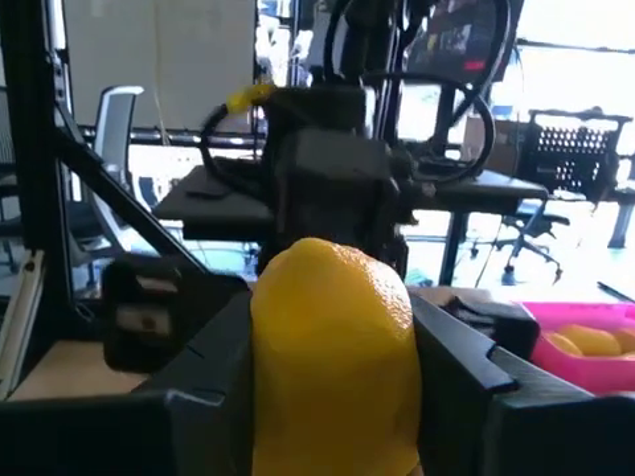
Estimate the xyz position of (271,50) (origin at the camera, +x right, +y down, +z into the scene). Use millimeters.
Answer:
(-333, -1348, 3095)

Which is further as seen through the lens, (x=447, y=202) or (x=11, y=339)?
(x=447, y=202)

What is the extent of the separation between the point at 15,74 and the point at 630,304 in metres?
0.734

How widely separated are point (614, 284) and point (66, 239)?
151.01 inches

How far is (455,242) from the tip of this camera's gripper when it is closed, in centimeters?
286.0

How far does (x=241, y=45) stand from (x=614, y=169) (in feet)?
7.754

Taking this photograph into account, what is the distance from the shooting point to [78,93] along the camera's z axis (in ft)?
9.812

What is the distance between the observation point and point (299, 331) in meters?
0.083

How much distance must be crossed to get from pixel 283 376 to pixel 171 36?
10.878ft

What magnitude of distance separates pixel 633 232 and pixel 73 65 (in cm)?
486.2

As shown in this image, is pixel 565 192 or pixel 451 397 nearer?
pixel 451 397

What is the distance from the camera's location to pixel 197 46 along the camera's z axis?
2.940 m

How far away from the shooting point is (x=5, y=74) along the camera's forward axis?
0.387 metres

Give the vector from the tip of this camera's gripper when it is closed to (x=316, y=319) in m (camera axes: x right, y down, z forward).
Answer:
(-0.005, -0.003, -0.025)

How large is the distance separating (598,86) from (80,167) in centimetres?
462.0

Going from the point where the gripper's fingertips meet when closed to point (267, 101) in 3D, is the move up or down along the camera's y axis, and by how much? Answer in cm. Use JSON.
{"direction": "up", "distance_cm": 9.6}

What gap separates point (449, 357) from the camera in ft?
0.245

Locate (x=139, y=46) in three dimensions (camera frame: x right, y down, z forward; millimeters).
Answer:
(-1234, -1323, 2920)

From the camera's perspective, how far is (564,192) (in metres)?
2.273

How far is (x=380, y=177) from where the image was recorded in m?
0.186

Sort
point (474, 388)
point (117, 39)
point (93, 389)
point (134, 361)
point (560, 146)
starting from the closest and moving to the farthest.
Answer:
point (474, 388) < point (134, 361) < point (93, 389) < point (560, 146) < point (117, 39)

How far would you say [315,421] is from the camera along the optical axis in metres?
0.082

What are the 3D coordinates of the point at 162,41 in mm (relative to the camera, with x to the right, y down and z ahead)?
(-1074, -1353, 2916)

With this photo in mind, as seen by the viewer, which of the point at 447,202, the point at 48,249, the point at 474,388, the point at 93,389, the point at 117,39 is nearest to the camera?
the point at 474,388

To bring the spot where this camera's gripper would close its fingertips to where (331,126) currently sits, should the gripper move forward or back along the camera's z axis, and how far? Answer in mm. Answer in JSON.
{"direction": "forward", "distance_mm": 126}

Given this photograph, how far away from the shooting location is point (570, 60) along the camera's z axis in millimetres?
3828

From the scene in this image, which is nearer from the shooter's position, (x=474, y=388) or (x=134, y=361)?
(x=474, y=388)
